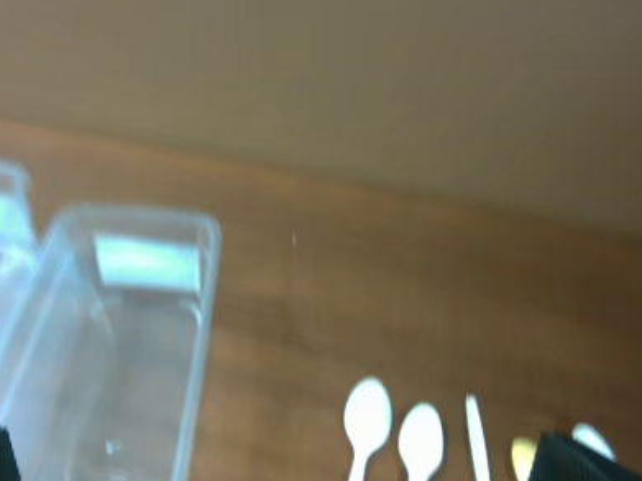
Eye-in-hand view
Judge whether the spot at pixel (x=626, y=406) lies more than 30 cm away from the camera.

Yes.

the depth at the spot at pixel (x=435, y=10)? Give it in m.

Roughly 0.479 m.

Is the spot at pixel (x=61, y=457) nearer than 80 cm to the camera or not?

Yes.

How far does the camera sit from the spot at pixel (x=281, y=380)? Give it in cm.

That's 44.4 cm.

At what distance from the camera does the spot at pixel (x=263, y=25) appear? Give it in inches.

Maybe 20.1 in.

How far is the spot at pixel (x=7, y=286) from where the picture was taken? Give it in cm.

Close to 46.6 cm.

